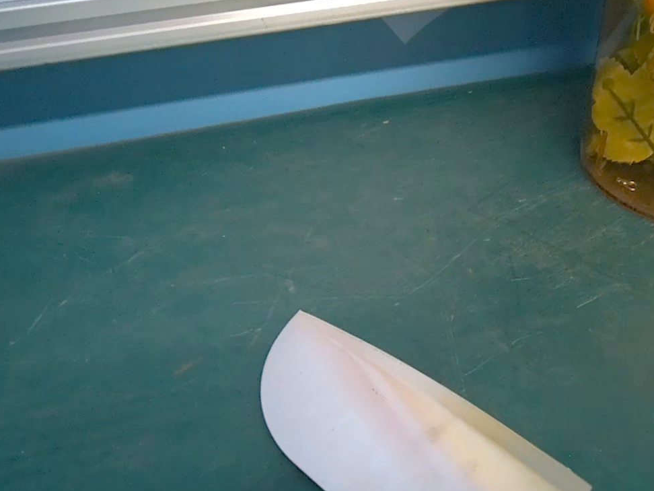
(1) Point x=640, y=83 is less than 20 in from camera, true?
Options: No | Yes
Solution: Yes
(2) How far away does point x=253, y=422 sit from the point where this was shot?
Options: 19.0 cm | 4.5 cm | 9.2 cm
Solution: 19.0 cm
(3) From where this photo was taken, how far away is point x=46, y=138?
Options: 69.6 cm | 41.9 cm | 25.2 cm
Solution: 41.9 cm
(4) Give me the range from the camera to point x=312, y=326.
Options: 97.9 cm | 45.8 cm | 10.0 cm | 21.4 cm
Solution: 21.4 cm
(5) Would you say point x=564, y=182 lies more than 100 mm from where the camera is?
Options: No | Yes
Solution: Yes
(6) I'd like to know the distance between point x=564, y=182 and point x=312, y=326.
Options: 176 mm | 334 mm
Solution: 176 mm
